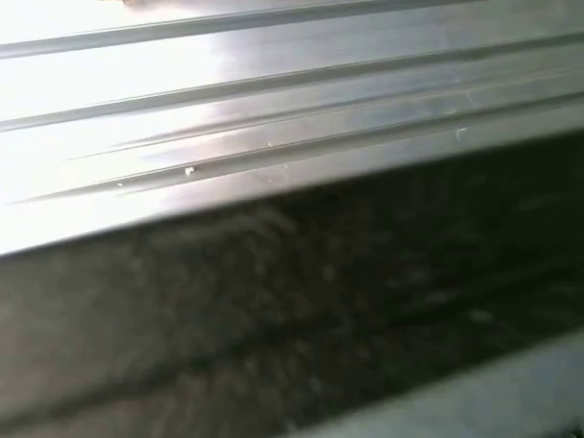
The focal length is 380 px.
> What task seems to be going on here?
Unclear; only a close-up of surfaces is visible.
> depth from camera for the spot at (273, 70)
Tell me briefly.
Depth: 21.1 cm.
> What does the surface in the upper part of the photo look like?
It is a shiny, silvery surface with long parallel grooves and a few small specks on it.
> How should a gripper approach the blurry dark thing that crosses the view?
Slowly, after getting a clearer view.
